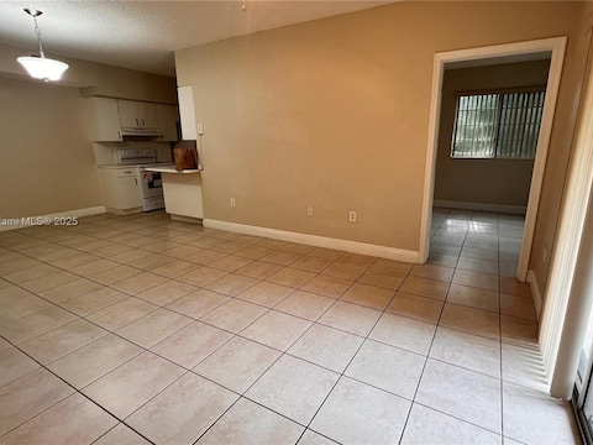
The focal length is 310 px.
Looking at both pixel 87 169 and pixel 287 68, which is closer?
pixel 287 68

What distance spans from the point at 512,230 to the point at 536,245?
1.91 metres

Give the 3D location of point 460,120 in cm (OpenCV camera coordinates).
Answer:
(299, -186, 550)

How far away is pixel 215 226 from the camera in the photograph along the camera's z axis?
15.7 ft

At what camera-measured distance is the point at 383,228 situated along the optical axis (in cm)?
330

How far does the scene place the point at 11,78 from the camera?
469 centimetres

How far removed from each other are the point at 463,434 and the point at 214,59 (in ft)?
14.6

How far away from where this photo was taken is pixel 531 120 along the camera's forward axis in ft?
16.1

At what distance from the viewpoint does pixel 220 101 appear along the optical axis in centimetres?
416

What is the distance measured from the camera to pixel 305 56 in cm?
335

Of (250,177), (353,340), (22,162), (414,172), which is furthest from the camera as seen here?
(22,162)

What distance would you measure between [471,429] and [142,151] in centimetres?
677

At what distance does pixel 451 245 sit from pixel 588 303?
7.96 ft

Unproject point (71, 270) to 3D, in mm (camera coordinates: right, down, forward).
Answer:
(-2286, 485, 3320)

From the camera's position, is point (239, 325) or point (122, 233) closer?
point (239, 325)

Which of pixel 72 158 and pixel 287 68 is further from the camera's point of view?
pixel 72 158

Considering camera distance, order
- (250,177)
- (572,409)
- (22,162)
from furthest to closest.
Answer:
1. (22,162)
2. (250,177)
3. (572,409)

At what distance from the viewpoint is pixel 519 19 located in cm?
232

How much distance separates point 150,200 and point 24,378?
15.1 ft

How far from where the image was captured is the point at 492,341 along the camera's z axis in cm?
191

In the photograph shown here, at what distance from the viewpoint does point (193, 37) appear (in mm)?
3862

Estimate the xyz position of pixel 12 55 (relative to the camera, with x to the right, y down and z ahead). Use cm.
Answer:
(-365, -217, 426)

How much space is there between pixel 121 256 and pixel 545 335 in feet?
13.0
